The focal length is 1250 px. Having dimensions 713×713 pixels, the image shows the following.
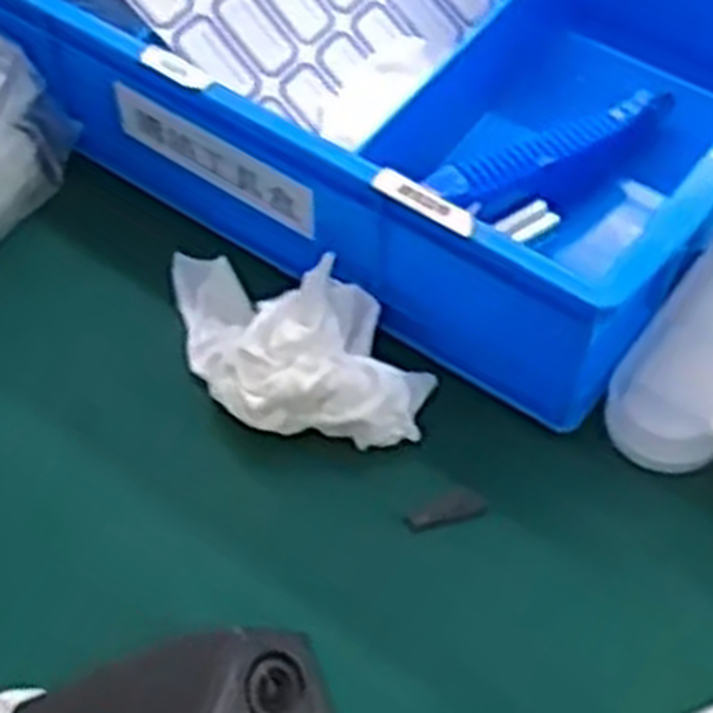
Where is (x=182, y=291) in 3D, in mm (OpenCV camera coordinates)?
(-71, -26, 509)

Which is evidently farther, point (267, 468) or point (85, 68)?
point (85, 68)

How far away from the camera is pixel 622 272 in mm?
412

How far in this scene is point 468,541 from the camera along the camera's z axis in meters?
0.450

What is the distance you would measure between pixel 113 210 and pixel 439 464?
17.8 centimetres

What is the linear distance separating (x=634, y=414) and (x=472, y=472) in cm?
6.3

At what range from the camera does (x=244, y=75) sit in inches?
20.84

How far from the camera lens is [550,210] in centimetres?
50.0

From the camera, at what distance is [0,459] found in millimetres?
489

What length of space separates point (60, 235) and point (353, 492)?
0.564ft

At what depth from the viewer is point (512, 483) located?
18.21 inches

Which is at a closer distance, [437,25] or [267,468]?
[267,468]

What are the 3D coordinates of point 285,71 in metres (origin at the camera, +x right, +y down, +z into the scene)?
(-0.031, -0.122, 0.538)

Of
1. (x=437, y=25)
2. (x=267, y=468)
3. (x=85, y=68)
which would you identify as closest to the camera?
(x=267, y=468)

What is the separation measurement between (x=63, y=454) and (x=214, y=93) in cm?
15.1

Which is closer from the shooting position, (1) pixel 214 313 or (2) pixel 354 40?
(1) pixel 214 313

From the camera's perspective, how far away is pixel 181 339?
0.497 meters

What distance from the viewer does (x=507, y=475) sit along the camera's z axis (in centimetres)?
46.5

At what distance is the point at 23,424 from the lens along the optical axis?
1.614 feet

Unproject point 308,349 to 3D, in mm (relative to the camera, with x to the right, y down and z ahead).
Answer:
(-18, -2, 458)

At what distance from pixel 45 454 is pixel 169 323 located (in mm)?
72

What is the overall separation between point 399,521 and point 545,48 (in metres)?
0.227

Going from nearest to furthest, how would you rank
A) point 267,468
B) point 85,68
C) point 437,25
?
point 267,468 → point 85,68 → point 437,25
